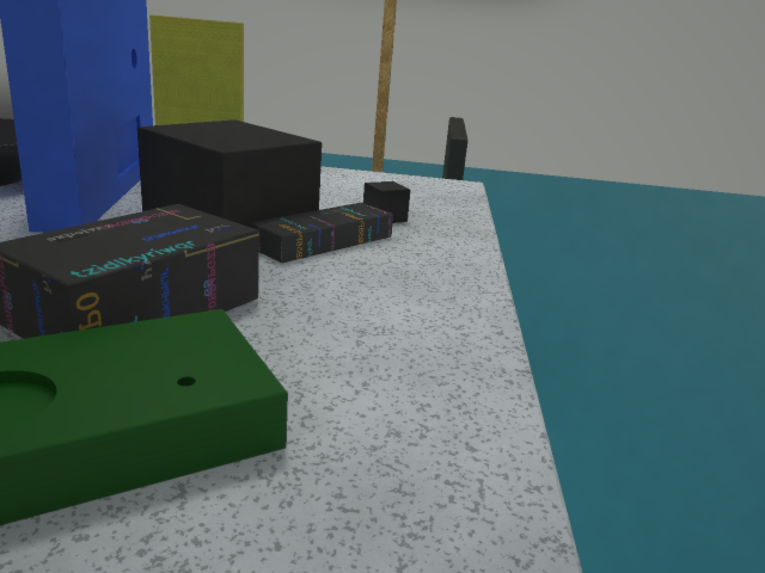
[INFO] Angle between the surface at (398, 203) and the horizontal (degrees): 90
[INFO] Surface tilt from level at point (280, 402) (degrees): 90
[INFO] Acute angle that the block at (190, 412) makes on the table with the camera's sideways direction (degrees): 30
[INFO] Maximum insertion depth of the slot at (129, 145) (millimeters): 3
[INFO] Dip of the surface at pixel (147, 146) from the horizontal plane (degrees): 90
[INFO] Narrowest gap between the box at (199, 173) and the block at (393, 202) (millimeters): 55
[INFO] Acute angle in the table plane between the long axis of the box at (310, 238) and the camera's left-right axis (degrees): 45
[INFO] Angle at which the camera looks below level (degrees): 23
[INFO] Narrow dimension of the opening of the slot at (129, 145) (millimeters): 40
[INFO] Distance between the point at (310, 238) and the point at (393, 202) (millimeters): 113
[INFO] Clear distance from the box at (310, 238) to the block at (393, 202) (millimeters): 14
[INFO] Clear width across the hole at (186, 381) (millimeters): 7
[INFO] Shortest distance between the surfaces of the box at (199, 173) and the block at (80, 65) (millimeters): 29
